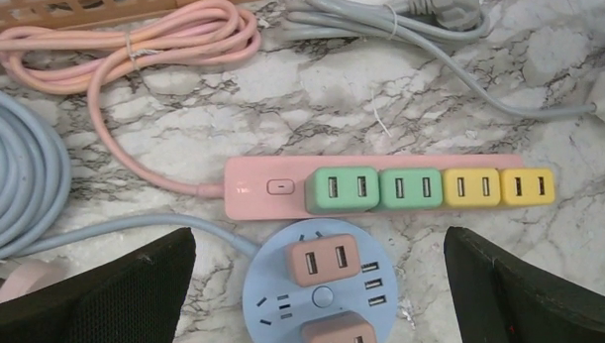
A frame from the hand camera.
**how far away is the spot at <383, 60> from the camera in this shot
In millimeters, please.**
352

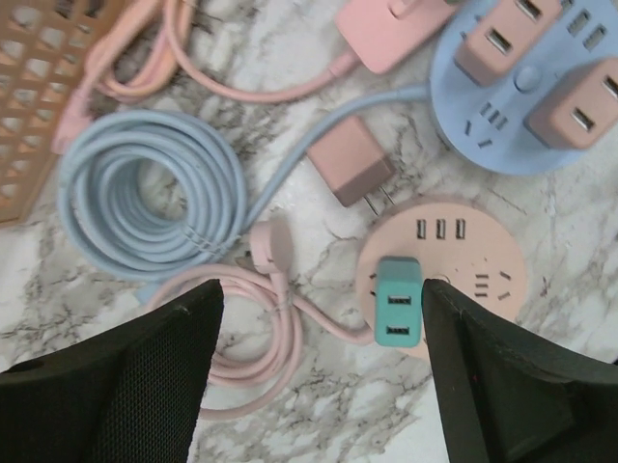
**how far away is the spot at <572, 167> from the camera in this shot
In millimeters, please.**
256

